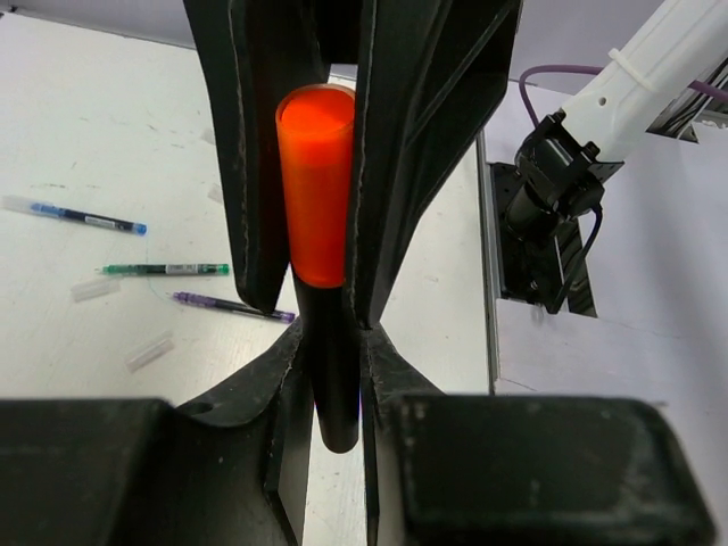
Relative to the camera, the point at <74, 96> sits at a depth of 53.9 cm.
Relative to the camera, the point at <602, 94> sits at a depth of 37.8 cm.
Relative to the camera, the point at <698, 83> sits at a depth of 38.4 cm.
